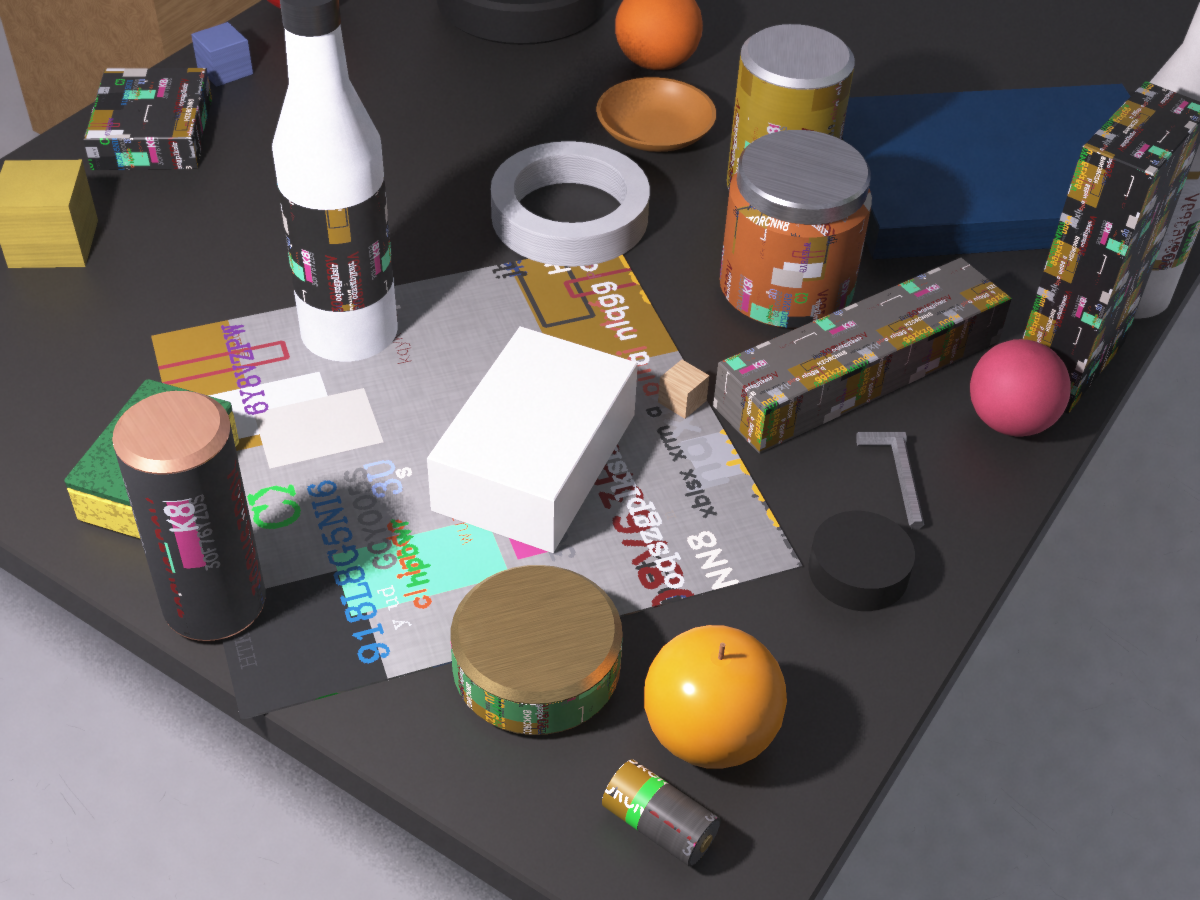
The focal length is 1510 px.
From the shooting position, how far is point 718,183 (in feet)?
3.479

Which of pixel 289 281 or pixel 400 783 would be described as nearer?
pixel 400 783

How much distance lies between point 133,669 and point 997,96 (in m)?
1.034

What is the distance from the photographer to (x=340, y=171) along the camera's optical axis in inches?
32.39

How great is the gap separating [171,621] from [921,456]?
43.0 centimetres

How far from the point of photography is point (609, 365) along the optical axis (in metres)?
0.862

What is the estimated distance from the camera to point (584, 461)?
822 millimetres

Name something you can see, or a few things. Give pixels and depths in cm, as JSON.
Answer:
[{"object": "box", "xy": [149, 119], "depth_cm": 104.8}, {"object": "hex key", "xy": [902, 470], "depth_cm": 86.4}]

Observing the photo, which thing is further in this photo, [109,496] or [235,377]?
[235,377]

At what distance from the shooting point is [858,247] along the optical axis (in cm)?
92.6

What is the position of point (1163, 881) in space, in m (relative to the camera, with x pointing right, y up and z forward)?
(0.539, -0.413, 1.444)

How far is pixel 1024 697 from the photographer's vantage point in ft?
5.204

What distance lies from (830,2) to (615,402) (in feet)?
1.797

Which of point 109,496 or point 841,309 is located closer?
point 109,496

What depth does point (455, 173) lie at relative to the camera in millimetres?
1060

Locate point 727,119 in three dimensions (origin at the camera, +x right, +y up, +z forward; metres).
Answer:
(0.094, 0.244, 1.115)

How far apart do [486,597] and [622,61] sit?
560 millimetres

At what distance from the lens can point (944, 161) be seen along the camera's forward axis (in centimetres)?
104.0
